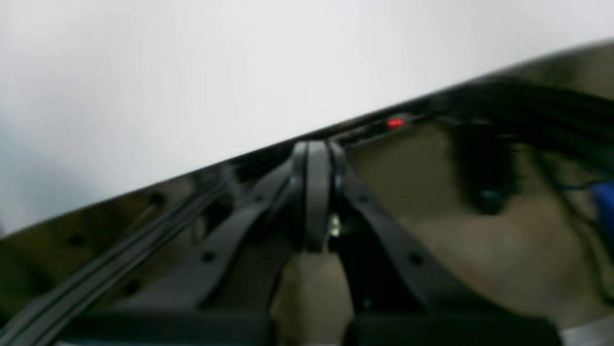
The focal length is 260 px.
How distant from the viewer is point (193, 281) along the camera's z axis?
0.058 meters

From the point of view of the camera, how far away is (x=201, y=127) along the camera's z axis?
0.493 ft

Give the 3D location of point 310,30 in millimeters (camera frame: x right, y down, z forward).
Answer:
(-1, -67, 119)

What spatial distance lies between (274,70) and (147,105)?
84 mm

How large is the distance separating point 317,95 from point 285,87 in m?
0.017

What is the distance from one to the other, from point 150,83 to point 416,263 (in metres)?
0.164

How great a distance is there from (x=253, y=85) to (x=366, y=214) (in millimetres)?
93

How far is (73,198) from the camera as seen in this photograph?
0.658 ft

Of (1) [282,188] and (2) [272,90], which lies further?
(2) [272,90]

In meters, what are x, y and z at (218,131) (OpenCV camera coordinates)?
(-0.053, -0.025, 0.148)

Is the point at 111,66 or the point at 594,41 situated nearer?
the point at 594,41

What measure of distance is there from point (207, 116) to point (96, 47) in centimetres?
7.9

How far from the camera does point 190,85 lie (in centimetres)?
14.3

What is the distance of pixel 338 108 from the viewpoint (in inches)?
5.05

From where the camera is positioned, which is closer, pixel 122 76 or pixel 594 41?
pixel 594 41

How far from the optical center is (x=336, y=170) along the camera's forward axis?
99 mm

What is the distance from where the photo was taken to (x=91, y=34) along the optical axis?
0.487ft

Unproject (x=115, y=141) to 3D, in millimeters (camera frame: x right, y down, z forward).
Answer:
(-129, -22, 170)

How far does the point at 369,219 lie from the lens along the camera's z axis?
7.7cm

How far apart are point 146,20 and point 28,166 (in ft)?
0.554

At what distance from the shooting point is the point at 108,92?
15.9 cm
